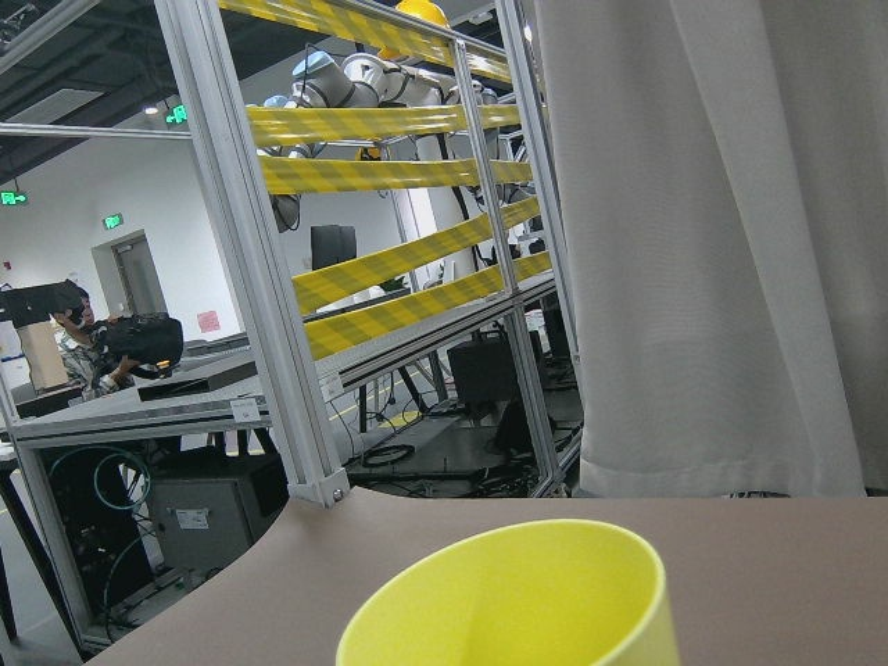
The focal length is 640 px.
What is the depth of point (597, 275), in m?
0.951
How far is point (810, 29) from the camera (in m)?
0.783
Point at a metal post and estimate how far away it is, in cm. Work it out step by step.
Position in the image: (236, 193)
Edge pixels: (225, 257), (277, 243)
Size in the image = sqrt((277 - 225)**2 + (257 - 243)**2) = 54 px
Actual size ~ 3.8 cm
Depth = focal length * actual size / size in the image = 640 * 3.8 / 54 = 45.0 cm
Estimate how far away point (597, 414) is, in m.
0.988
